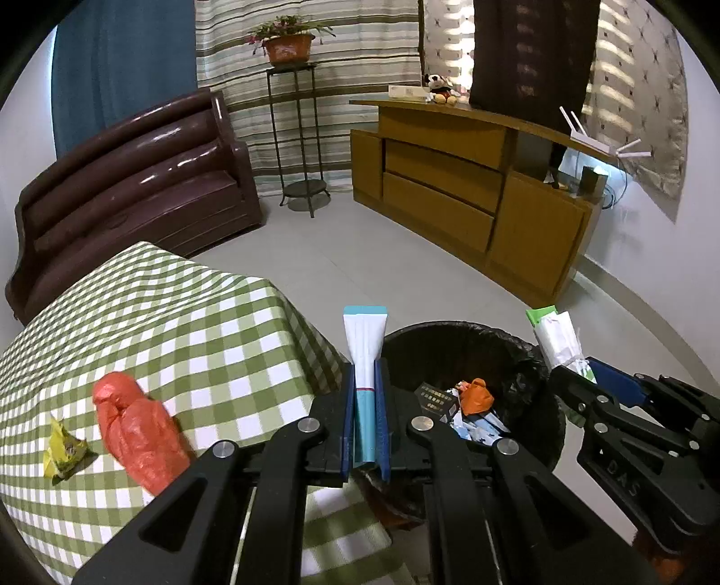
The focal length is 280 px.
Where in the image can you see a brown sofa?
(135, 180)

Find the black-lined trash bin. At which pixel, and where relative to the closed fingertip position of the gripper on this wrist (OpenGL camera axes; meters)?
(531, 356), offset (0.184, -0.024, -0.127)

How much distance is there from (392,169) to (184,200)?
1134 millimetres

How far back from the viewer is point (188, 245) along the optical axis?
4.282ft

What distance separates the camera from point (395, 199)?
54.41 inches

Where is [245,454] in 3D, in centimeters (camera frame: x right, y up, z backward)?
(-3.4, -4.4, -6.6)

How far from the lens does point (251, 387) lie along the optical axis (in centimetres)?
15.9

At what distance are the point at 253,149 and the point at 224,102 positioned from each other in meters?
0.458

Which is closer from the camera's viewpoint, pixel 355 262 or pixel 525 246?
pixel 525 246

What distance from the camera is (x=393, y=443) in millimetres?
72

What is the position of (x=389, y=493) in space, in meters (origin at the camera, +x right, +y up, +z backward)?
(0.020, -0.149, -0.176)

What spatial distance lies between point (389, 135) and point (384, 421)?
134.7cm

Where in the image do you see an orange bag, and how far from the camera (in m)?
(477, 396), 0.294 m

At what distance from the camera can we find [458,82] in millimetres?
1135

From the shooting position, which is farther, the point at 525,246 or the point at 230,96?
the point at 230,96

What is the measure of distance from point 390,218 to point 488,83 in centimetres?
97.9

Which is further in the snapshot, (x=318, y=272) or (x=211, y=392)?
(x=318, y=272)

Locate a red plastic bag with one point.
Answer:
[135, 423]

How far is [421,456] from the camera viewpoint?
6.6cm

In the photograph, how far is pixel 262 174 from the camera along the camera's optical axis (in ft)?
5.835

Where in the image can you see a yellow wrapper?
(63, 450)

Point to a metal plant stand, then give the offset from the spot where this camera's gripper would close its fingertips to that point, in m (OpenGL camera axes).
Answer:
[305,188], offset (-0.351, 0.724, -1.427)

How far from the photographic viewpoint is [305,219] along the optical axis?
1588mm
